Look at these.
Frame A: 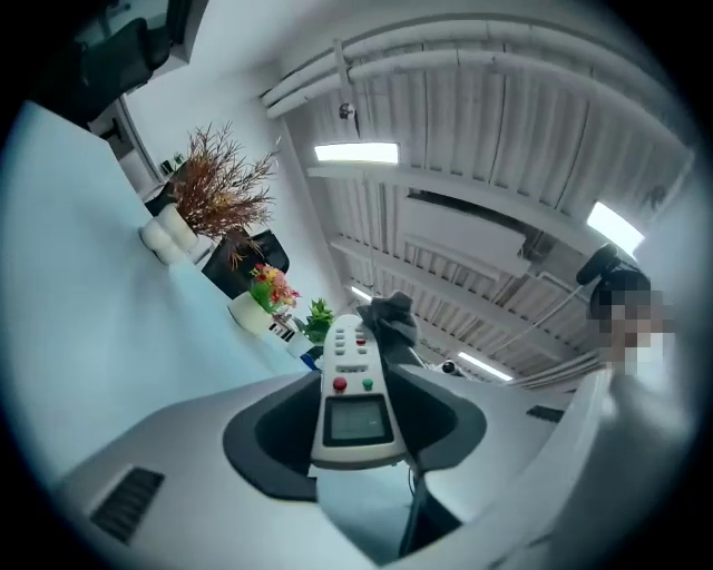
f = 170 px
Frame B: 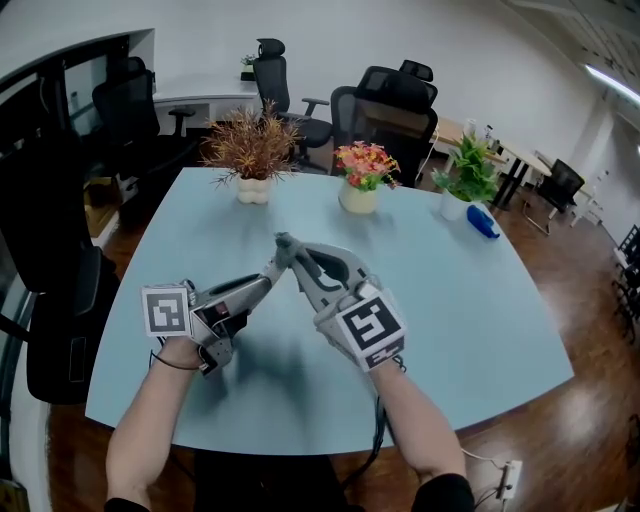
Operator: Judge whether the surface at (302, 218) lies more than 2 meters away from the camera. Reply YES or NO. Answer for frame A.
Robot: YES
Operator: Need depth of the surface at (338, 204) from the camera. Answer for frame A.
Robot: 3.54 meters
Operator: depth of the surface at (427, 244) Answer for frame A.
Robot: 2.55 meters
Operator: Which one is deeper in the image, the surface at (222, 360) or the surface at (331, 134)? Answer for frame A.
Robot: the surface at (331, 134)
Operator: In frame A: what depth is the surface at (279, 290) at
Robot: 0.43 meters
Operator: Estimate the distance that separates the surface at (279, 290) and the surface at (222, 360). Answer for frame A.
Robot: 0.25 meters
